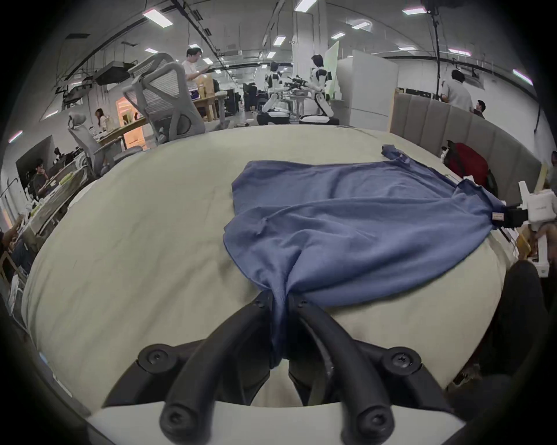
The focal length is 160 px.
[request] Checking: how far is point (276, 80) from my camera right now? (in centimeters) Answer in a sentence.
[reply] From where the picture was taken, point (276, 80) is about 250.0 cm away.
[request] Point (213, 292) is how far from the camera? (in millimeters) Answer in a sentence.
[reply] Point (213, 292) lies at roughly 151 mm from the camera.
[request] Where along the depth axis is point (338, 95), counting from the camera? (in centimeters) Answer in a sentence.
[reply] From the viewpoint of this photo, point (338, 95) is 256.1 cm away.
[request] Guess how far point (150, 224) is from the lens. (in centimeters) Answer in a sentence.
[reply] From the lens, point (150, 224) is about 23.0 cm away.
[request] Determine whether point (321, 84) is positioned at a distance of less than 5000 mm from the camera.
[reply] yes
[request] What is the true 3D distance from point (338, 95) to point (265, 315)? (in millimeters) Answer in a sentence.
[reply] From point (338, 95) to point (265, 315) it is 3830 mm.
